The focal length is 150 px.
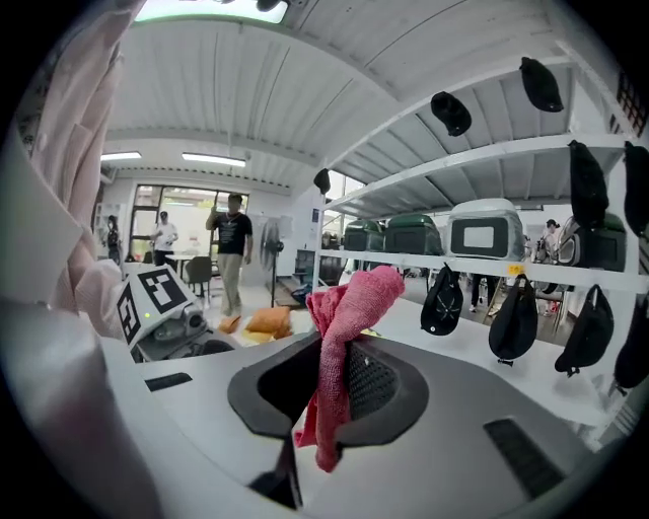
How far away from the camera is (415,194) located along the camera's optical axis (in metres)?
0.898

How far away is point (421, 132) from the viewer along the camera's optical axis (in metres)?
0.748

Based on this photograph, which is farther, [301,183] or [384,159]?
[301,183]

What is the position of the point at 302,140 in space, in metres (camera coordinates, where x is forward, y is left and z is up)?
(2.234, 0.501, 2.037)

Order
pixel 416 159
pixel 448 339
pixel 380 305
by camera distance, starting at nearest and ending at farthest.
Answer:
1. pixel 380 305
2. pixel 448 339
3. pixel 416 159

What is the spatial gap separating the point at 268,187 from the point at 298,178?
1.032m

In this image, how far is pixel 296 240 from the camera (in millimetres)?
4599

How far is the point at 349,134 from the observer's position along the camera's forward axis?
197.6 centimetres

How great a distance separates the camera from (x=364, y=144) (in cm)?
97.7

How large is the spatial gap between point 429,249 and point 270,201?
4.496 metres

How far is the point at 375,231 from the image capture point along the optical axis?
3.405ft

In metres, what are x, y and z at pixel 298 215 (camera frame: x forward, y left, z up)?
(4.612, 1.029, 1.345)

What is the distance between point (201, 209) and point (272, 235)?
2942 millimetres

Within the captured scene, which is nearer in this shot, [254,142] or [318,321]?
[318,321]

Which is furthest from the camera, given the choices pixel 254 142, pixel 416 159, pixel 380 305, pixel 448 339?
pixel 254 142

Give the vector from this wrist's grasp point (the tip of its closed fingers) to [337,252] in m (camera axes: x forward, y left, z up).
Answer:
(1.035, -0.048, 0.096)

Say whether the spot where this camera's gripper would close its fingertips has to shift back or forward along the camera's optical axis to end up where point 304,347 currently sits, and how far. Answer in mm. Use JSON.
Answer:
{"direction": "back", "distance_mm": 27}

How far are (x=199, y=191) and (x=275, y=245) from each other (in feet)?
10.735

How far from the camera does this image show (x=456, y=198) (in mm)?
808

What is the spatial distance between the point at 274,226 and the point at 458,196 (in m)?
2.119

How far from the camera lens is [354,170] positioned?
4.581 ft

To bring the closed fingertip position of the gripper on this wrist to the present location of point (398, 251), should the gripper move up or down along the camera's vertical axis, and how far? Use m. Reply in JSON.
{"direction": "up", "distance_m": 0.091}

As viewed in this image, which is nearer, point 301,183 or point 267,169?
point 267,169

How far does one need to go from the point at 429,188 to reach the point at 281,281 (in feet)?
12.317

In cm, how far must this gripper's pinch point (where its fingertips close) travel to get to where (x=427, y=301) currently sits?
55.4

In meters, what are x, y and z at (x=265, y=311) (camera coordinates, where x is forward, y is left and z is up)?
(1.379, 0.647, -0.517)

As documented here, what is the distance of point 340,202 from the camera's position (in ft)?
3.830
